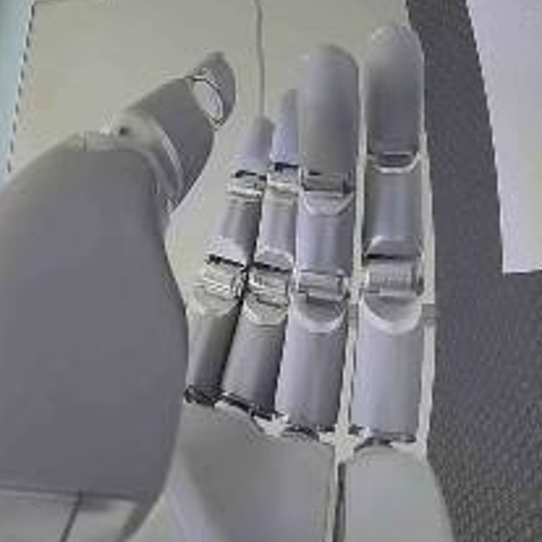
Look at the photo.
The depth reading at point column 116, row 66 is 1039 mm.
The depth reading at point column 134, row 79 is 1039 mm.
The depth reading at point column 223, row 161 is 988 mm.
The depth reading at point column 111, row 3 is 1040 mm.
